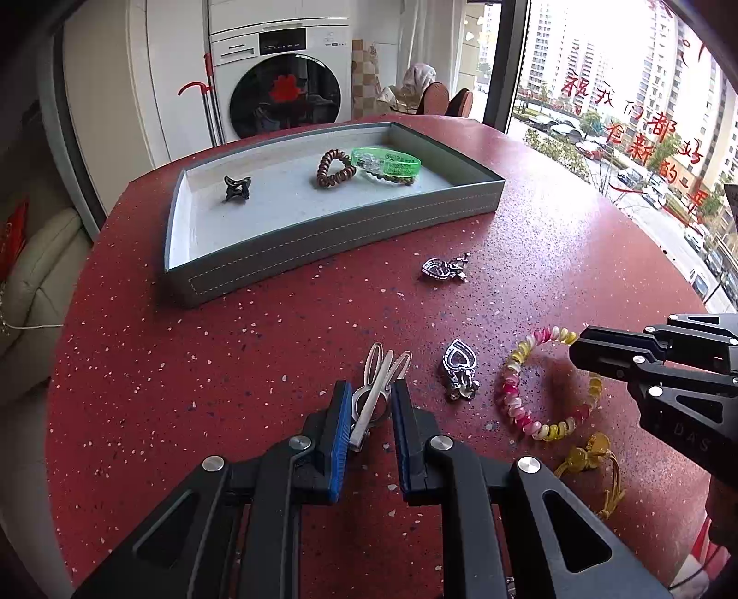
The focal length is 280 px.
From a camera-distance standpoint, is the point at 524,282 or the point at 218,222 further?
the point at 218,222

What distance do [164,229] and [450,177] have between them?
325mm

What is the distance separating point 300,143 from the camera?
307mm

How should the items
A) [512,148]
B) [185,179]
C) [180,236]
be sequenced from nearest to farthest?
[180,236] → [185,179] → [512,148]

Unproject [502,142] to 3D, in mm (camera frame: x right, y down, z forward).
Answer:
(253, -335, 435)

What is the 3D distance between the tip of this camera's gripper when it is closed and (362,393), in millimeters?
9

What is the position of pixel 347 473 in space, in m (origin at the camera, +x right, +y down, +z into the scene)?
(-0.011, 0.073, 0.117)

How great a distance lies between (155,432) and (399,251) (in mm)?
206

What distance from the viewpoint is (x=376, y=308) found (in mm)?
177

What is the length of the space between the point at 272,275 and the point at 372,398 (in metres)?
0.112

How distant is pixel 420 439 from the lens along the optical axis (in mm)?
85

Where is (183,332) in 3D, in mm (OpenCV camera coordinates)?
(-126, 11, 160)

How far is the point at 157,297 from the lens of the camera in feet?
0.584

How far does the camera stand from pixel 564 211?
11.13 inches

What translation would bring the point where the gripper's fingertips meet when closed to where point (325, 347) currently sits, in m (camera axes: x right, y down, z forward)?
(-0.026, -0.017, 0.028)

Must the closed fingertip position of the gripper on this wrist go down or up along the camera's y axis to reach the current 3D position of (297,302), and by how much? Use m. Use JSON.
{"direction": "up", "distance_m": 0.043}

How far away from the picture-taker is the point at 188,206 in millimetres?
249

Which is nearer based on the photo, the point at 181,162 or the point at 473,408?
the point at 473,408

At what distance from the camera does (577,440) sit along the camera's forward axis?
4.80 inches

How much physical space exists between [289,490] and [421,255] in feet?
0.599

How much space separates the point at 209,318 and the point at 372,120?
1.613ft

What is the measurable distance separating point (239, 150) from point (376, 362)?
0.305m

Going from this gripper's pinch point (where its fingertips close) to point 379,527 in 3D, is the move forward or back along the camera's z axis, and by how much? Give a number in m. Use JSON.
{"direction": "back", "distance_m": 0.030}

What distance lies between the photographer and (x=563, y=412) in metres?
0.134

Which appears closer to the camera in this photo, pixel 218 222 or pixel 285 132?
pixel 218 222

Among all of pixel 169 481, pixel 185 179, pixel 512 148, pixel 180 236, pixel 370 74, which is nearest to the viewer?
pixel 169 481

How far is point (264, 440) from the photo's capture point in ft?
0.407
